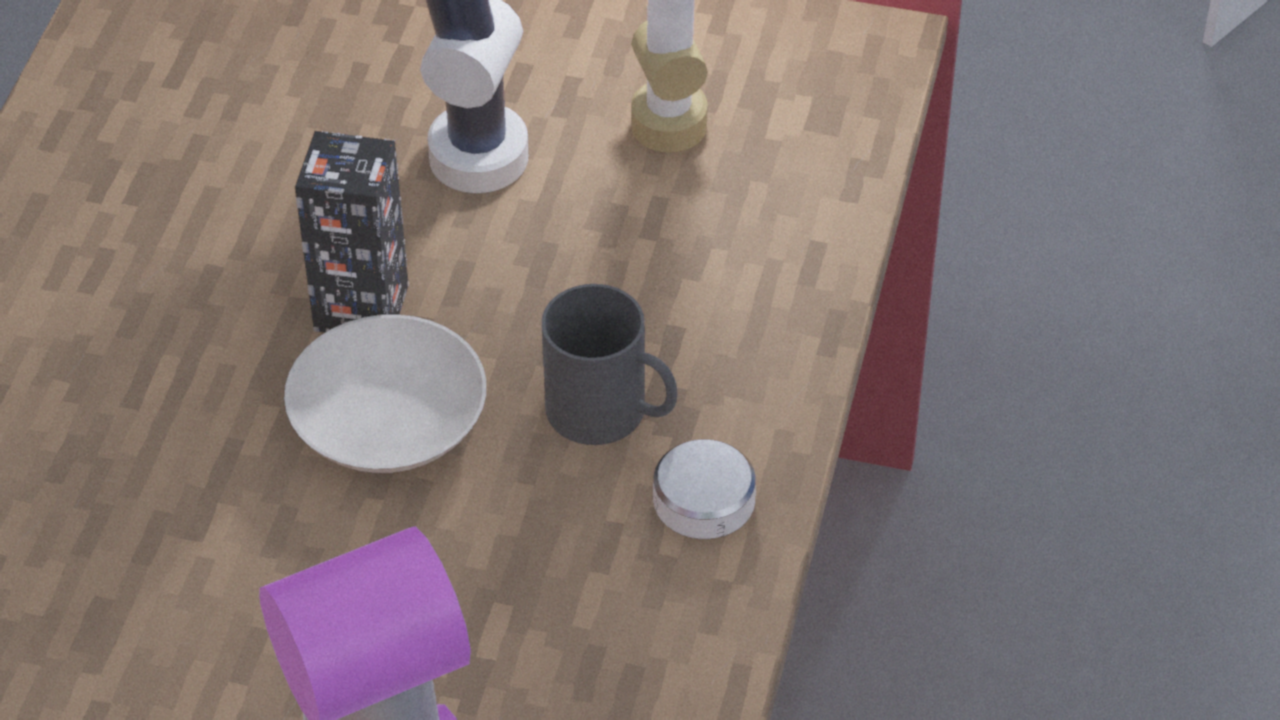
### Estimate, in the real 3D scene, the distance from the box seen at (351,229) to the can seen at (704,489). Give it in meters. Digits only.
0.37

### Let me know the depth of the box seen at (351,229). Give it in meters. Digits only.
2.47

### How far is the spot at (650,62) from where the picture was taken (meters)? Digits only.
2.65

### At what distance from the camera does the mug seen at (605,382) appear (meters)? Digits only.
2.43

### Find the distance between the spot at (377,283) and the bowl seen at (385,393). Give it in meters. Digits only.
0.10

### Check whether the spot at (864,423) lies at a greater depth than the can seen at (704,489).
yes

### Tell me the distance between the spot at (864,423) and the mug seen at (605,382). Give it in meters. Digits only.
0.94

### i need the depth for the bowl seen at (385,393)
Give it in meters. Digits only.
2.52

